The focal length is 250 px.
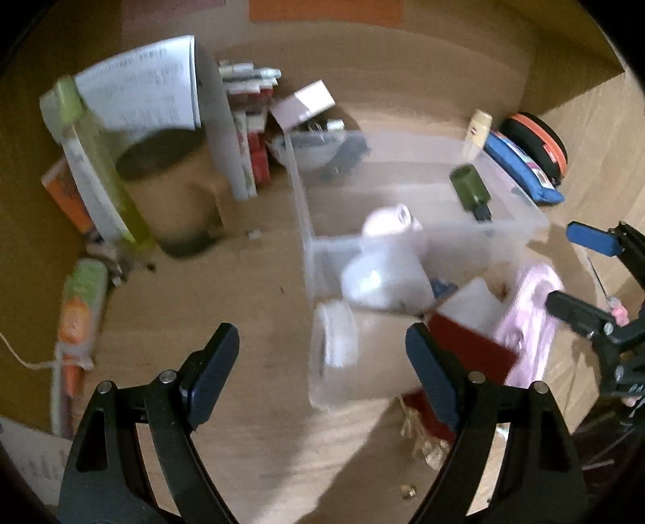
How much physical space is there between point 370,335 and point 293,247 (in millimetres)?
138

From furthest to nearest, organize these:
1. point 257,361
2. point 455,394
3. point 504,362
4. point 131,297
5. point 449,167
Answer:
point 449,167, point 131,297, point 257,361, point 504,362, point 455,394

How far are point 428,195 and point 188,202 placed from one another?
0.920 feet

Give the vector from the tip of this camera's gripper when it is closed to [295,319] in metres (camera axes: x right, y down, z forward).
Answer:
(-0.021, 0.012, 0.063)

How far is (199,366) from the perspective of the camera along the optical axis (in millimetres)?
74

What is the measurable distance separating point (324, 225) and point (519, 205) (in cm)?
23.1

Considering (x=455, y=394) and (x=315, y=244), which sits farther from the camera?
(x=315, y=244)

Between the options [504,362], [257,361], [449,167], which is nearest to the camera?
[504,362]

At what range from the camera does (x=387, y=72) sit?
278 millimetres

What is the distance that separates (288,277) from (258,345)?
0.218 feet

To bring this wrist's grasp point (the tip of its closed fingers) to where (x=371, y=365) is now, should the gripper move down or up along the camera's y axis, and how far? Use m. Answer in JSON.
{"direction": "down", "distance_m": 0.018}

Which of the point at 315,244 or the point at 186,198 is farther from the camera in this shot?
the point at 186,198

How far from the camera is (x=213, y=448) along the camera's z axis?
0.126 metres

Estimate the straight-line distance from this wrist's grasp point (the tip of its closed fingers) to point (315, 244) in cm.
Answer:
4.6

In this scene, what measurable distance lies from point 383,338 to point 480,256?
0.155m

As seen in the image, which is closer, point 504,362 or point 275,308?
point 504,362

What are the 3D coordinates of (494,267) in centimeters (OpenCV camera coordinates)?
(19.3, 0.6, 23.1)

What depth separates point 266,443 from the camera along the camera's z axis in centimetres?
13.3

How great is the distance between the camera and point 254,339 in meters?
0.182

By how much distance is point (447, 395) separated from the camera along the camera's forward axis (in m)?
0.065

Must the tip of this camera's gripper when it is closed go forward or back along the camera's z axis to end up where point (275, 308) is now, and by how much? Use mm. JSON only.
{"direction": "forward", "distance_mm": 69}

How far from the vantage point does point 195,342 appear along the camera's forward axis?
17.6cm

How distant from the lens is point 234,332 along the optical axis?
0.341 ft

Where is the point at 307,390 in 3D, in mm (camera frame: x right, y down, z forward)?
(-11, 92, 160)

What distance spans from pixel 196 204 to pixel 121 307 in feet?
0.447

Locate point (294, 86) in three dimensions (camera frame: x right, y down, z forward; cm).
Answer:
(-3.8, -24.0, 27.8)

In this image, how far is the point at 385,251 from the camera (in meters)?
0.158
